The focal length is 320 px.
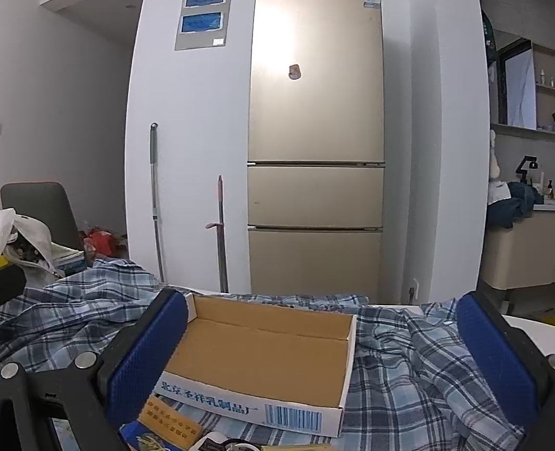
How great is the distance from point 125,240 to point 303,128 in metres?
3.06

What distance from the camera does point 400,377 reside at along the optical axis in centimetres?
30.3

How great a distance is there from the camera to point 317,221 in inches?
47.89

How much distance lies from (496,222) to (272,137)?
1.04m

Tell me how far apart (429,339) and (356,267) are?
0.91 metres

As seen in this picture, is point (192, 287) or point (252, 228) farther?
point (192, 287)

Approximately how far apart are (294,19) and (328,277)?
1.05 m

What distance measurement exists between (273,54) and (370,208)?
0.71 metres

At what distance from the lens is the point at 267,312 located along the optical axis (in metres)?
0.43

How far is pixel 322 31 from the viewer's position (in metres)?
1.07

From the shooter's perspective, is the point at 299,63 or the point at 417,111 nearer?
the point at 299,63

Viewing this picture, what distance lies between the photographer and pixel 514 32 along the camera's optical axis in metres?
1.30

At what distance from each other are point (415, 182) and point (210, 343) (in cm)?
144.3

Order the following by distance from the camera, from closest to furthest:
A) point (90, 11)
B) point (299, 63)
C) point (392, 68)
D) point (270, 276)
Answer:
1. point (299, 63)
2. point (270, 276)
3. point (392, 68)
4. point (90, 11)

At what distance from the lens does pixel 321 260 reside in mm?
1240

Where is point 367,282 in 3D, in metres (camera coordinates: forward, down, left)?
(1.230, 0.232, -0.356)

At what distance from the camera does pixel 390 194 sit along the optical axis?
5.450 feet

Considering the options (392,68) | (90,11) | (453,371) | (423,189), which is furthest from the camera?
(90,11)

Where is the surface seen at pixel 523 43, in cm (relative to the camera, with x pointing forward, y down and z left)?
(130.6, -112.5, -150.8)

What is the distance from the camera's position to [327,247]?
4.024 feet

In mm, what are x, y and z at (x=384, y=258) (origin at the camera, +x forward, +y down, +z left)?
(1732, 190, -599)

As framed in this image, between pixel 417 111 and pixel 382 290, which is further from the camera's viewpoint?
pixel 382 290

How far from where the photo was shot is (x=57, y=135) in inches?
96.25
